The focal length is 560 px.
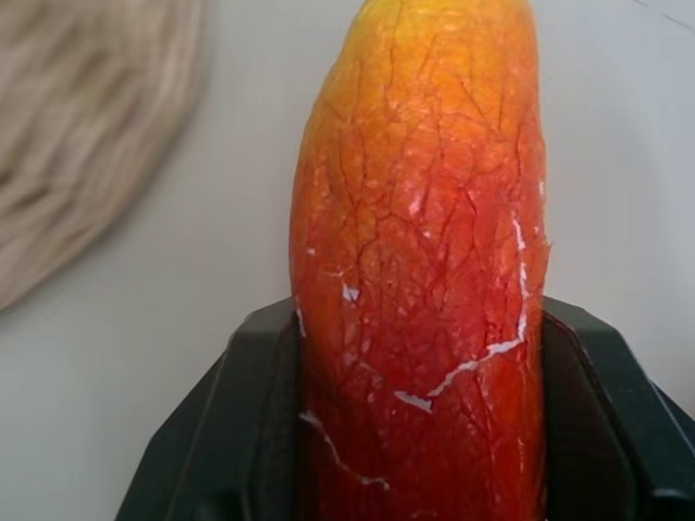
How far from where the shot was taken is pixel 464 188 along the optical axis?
7.3 centimetres

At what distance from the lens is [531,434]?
0.070m

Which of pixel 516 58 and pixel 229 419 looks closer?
pixel 229 419

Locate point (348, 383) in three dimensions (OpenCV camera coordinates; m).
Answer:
(0.000, 0.015, 0.069)

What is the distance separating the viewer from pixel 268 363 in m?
0.066

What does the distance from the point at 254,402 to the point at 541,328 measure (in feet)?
0.133

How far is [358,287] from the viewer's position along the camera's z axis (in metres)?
0.071

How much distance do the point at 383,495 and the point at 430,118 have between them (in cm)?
4.9

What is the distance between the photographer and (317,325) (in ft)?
0.239

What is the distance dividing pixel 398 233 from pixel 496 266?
0.013 meters

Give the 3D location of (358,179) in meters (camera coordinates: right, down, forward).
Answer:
(0.001, -0.011, 0.074)

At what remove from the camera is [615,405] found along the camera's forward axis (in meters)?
0.060

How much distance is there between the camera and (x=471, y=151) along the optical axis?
0.245ft

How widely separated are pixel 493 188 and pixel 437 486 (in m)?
0.039

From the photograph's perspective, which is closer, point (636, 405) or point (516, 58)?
point (636, 405)

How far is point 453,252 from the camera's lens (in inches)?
2.75

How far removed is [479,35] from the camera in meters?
0.084

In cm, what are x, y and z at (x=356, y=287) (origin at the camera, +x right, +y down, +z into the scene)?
(0.1, 0.3, 7.1)
